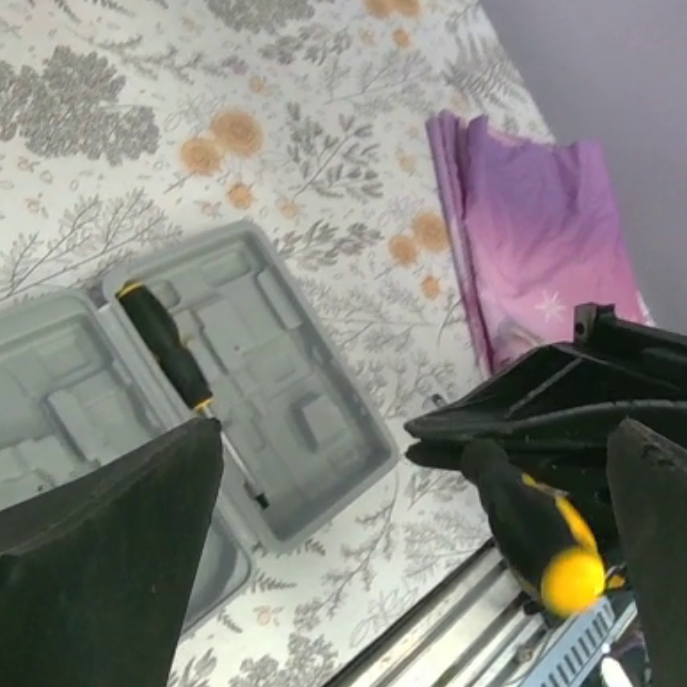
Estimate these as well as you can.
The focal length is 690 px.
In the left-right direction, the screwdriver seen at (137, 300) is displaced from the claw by seventeen centimetres left.
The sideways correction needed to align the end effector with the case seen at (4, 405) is twenty-two centimetres left.
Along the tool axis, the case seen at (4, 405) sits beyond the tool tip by thirteen centimetres.
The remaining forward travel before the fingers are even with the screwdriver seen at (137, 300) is twenty centimetres.
